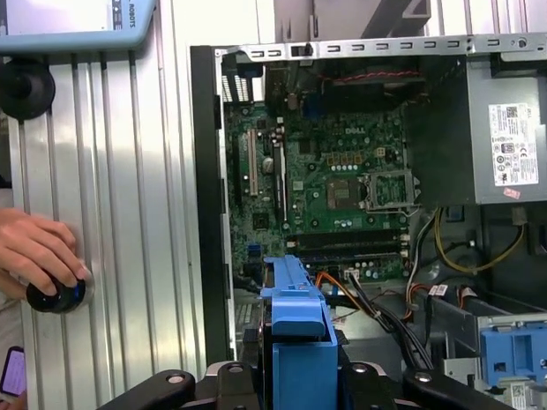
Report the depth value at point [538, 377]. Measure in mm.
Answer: About 315 mm.
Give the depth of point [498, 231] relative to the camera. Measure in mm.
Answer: About 444 mm.
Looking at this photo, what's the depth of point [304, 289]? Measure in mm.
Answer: About 154 mm.
